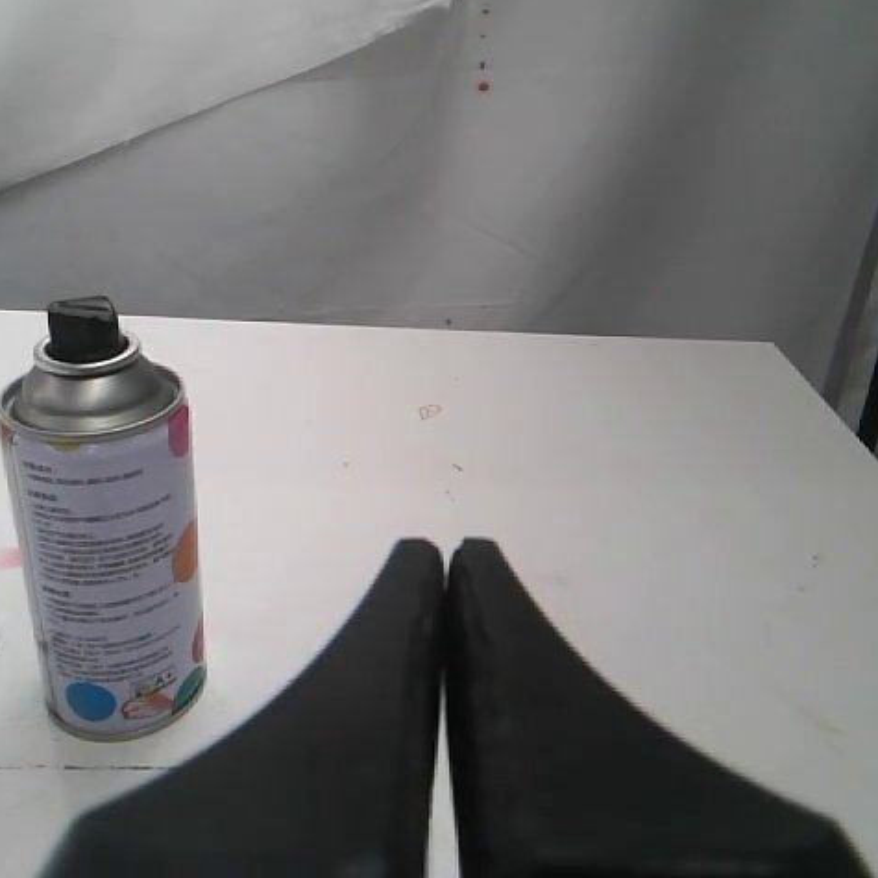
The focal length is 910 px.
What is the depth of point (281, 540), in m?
0.459
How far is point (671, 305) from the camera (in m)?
1.033
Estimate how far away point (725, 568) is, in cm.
46.0
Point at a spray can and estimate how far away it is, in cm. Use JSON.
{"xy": [108, 535], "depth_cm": 30.3}
